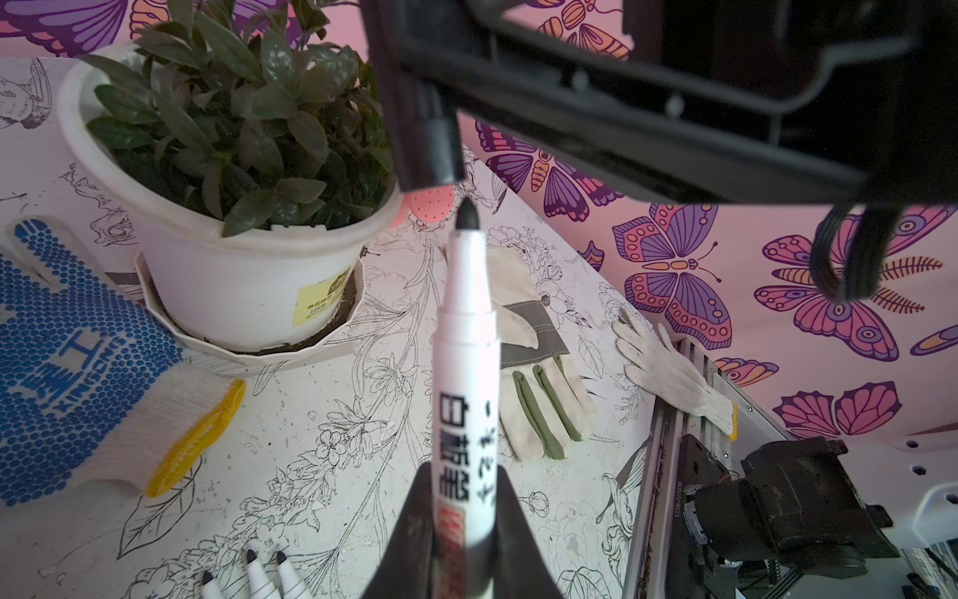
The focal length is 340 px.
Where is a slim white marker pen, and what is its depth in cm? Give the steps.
Pixel: (467, 338)
Edge pixels: (432, 397), (497, 399)
Span in pixels = sqrt((497 - 432)^2 + (399 - 397)^2) = 65 px
Physical span ≈ 1.2 cm
Distance = focal length * physical span / span in pixels = 340 * 1.2 / 65 = 6.3 cm
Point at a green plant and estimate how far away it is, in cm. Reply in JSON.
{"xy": [297, 123], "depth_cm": 14.7}
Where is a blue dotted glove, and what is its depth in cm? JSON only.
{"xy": [108, 410], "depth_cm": 20.1}
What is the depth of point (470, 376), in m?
0.060
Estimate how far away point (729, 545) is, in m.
0.319
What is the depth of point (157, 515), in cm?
19.1
